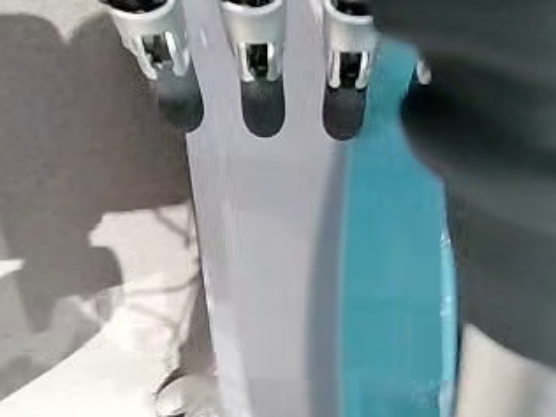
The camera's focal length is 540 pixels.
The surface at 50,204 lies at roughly 72.8 centimeters from the camera.
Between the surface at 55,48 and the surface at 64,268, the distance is 27.9 centimeters.
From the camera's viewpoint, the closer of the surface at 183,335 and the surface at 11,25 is the surface at 11,25.
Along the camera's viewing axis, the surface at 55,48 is 73.1 centimeters out.
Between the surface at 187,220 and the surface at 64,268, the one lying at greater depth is the surface at 187,220.
